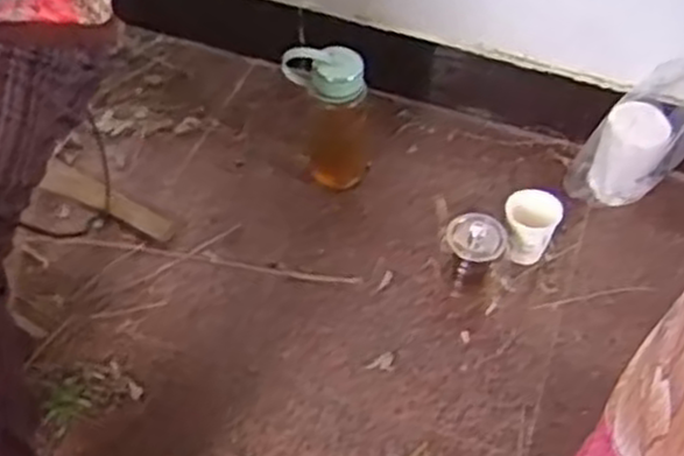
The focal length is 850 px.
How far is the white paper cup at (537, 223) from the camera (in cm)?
114.1
